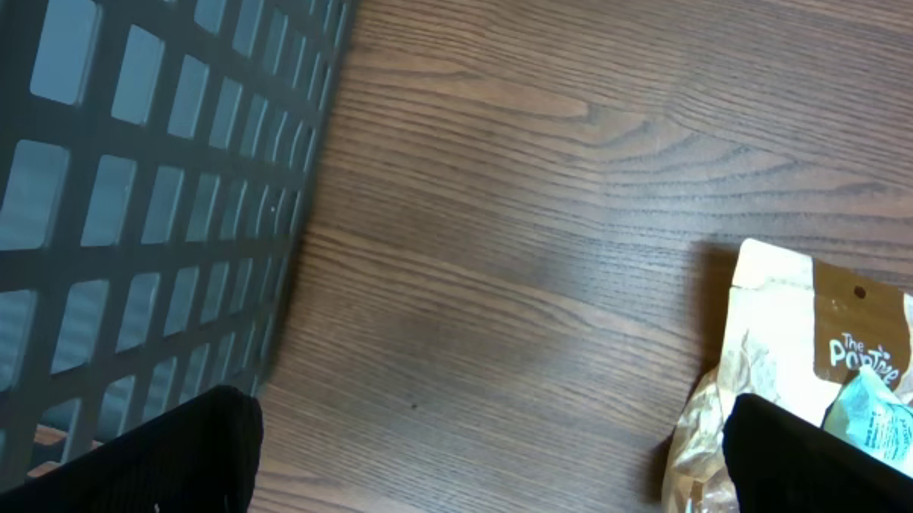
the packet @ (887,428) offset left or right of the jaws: 20 centimeters right.
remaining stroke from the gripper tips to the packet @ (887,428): 10 centimeters.
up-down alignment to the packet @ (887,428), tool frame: 11 centimeters down.
